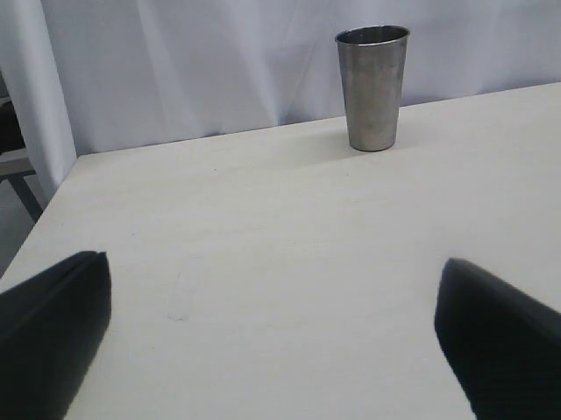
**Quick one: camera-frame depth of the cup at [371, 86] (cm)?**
51.0

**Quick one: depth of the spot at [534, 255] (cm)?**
36.8

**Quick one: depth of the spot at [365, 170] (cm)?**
52.5

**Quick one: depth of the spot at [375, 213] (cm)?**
44.6

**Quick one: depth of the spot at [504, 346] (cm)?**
8.3

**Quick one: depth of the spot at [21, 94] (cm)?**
55.2

